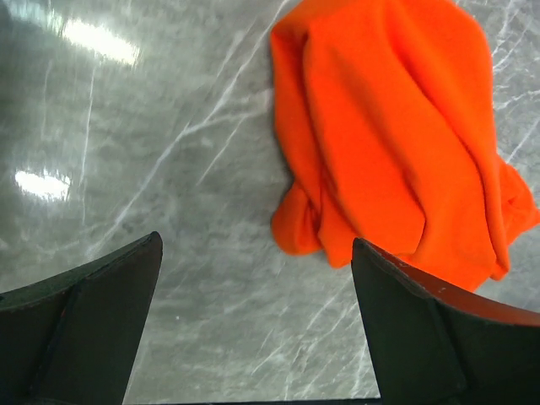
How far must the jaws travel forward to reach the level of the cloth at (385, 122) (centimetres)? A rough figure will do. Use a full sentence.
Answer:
In the gripper's forward direction, the gap from the tips to the cloth at (385, 122) measures 9 cm.
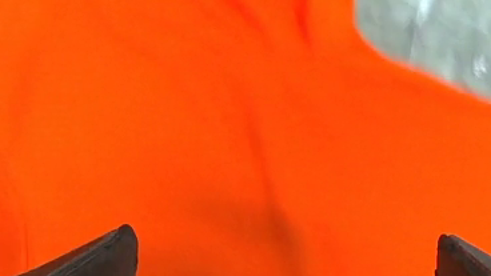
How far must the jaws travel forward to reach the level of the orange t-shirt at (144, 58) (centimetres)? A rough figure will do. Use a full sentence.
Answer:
In the gripper's forward direction, the gap from the tips to the orange t-shirt at (144, 58) measures 14 cm.
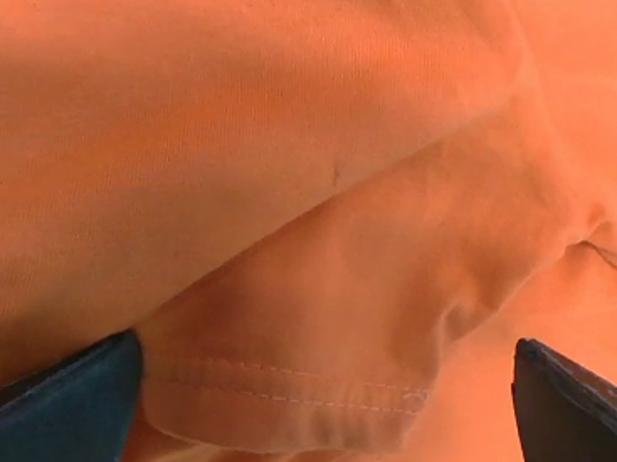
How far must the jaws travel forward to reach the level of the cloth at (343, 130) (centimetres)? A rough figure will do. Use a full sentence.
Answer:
In the gripper's forward direction, the gap from the tips to the cloth at (343, 130) measures 3 cm.
